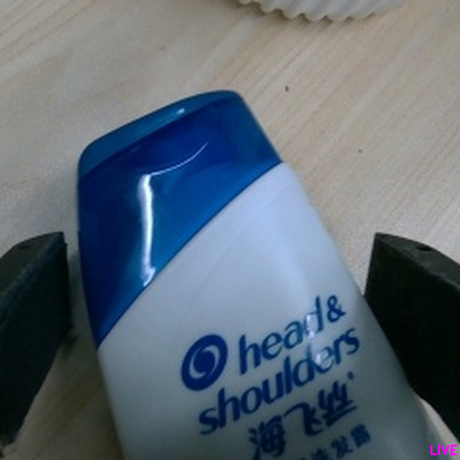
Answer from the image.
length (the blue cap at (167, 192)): 4.7 cm
